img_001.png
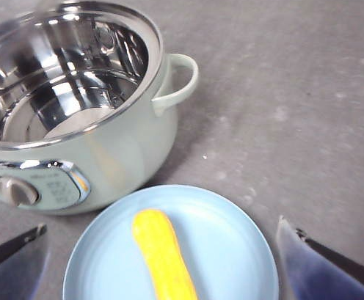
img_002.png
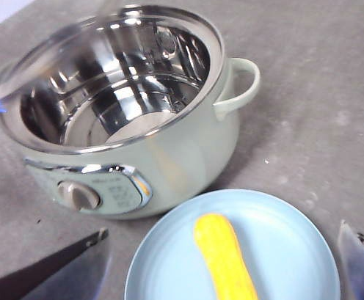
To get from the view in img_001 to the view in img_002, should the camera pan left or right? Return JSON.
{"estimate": "left"}
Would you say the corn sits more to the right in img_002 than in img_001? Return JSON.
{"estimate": "yes"}
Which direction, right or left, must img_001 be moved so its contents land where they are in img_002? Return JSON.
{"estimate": "right"}
